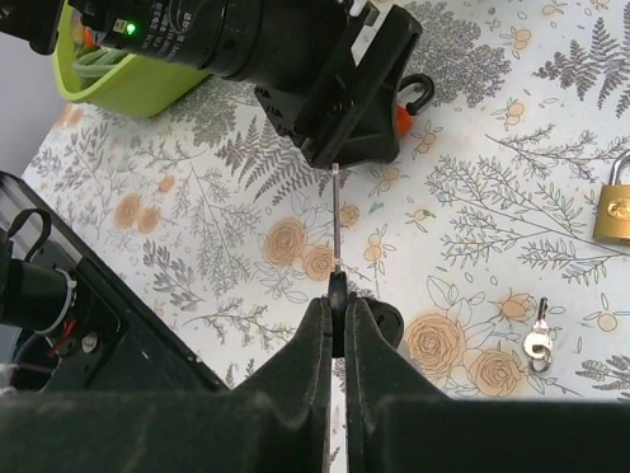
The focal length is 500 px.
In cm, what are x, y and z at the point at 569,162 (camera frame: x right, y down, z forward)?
(15.4, -4.5, 29.2)

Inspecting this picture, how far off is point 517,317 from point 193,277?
0.270 m

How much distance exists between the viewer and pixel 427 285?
315mm

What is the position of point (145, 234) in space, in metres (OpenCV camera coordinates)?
(-0.164, -0.002, 0.493)

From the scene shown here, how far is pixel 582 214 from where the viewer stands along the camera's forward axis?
0.278 meters

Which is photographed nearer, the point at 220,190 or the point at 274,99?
the point at 274,99

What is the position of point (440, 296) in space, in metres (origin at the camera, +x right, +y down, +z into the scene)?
(0.078, 0.038, 0.308)

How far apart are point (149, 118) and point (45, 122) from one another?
265 millimetres

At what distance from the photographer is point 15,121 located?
70.8cm

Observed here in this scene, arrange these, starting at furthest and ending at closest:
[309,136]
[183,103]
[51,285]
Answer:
[183,103], [51,285], [309,136]

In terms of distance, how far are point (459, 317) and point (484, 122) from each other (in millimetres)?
134

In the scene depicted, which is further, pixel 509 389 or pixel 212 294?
pixel 212 294

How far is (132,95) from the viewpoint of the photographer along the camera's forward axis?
508 millimetres

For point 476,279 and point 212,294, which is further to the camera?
point 212,294

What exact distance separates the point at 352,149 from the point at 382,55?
0.074 metres

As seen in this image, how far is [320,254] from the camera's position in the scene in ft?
1.213

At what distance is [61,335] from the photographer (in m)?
0.497

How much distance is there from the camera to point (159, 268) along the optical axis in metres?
0.465

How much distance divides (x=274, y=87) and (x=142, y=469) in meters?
0.268

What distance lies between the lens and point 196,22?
9.04 inches

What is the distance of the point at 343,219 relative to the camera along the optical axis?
370 millimetres

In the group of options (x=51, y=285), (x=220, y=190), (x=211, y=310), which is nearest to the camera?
(x=211, y=310)

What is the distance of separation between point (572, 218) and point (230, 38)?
0.691 ft
